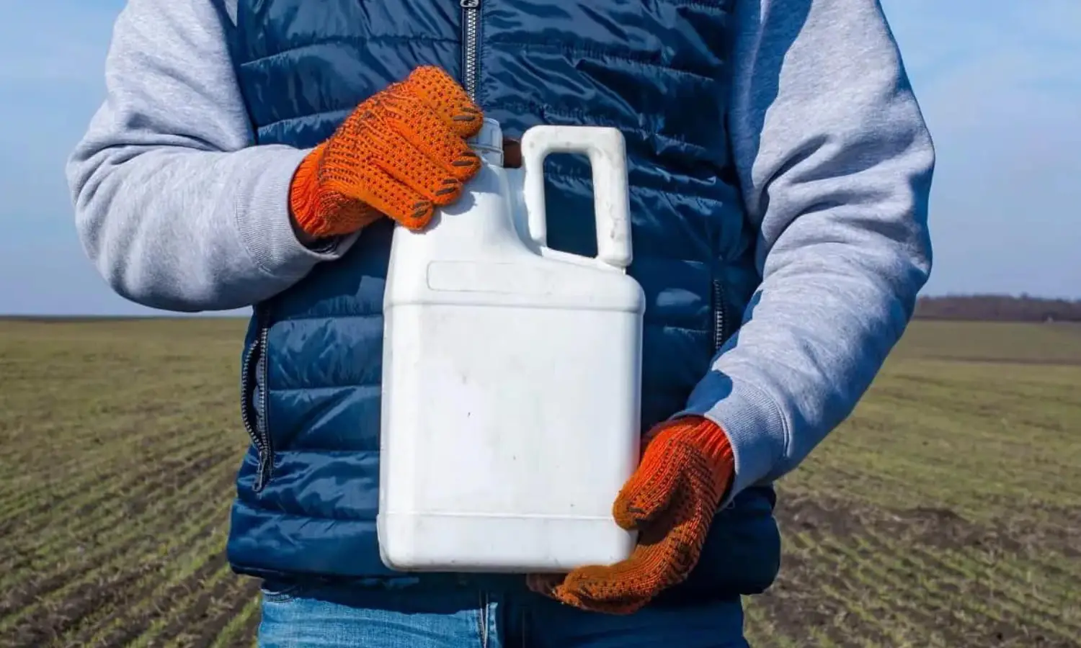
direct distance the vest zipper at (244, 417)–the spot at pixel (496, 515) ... 0.29 metres
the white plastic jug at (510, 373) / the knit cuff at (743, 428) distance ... 0.18 metres
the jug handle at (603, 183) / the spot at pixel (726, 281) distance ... 0.18 metres
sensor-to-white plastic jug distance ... 1.48 metres
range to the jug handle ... 1.55 metres
